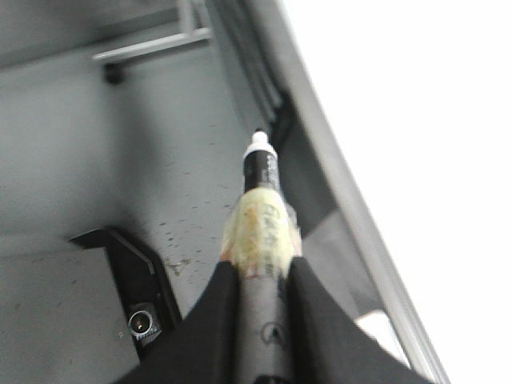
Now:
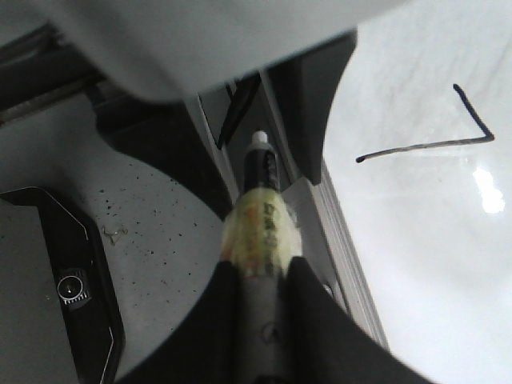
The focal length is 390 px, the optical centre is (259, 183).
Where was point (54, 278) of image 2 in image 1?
[125, 315]
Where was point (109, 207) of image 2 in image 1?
[170, 239]
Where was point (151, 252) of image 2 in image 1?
hidden
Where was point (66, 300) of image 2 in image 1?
[138, 335]
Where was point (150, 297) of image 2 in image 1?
hidden
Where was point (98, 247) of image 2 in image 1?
[163, 279]
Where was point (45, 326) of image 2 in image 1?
[120, 363]
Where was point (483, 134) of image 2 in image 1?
out of view
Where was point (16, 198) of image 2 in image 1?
[86, 240]
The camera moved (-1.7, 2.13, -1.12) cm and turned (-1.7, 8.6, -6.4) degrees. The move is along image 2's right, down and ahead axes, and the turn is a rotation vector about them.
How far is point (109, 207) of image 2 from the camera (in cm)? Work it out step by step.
Same point in image 1: (170, 239)
Lens distortion: small
With the camera's turn undone = (170, 239) rotated by (1.7, -8.6, 6.4) degrees = (101, 216)
Disparity in y = 216 - 207 = 9 px, too small to triangulate
Estimated depth: about 103.5 cm
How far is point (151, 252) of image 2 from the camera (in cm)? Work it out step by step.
Same point in image 1: hidden, so can't triangulate
Estimated depth: about 102.7 cm
